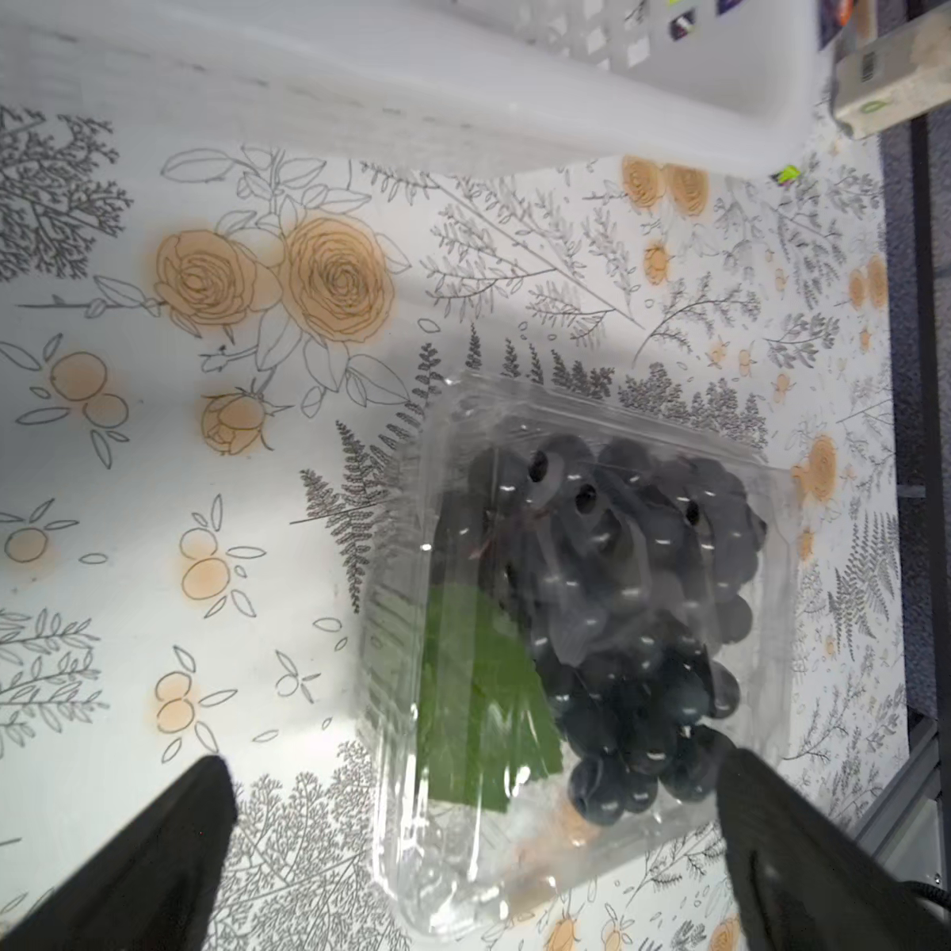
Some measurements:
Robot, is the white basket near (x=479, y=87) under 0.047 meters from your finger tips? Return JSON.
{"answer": false}
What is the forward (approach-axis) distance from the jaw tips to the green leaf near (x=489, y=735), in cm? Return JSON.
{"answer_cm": 3.6}
